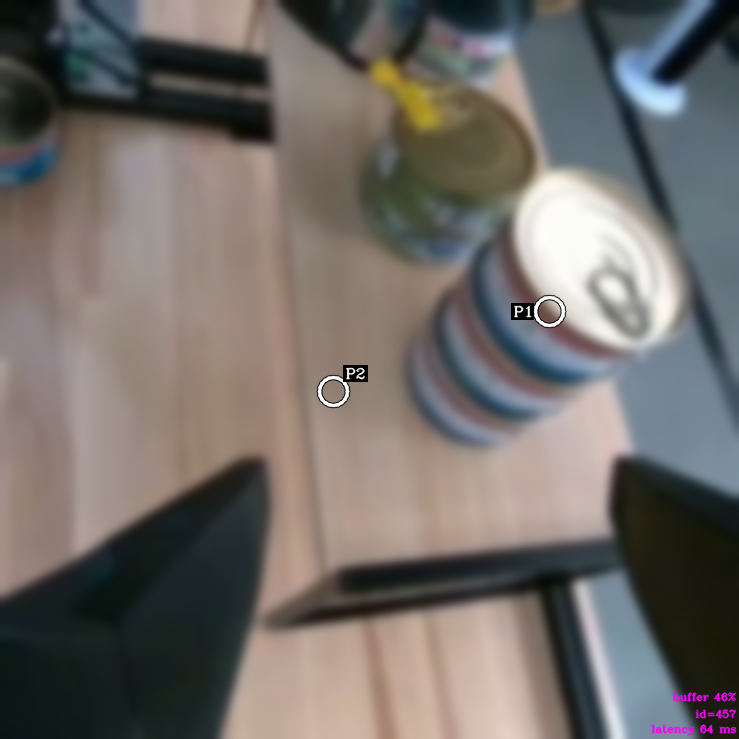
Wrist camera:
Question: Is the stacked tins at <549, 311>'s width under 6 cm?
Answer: Nope.

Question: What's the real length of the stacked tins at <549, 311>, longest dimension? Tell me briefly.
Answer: 14.1 cm end to end.

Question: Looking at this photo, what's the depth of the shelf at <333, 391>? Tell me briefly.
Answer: 34.6 cm, roughly.

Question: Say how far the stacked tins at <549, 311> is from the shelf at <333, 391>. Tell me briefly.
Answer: Close to 13.1 cm.

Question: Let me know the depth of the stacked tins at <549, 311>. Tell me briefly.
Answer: Estimated at 25.8 cm.

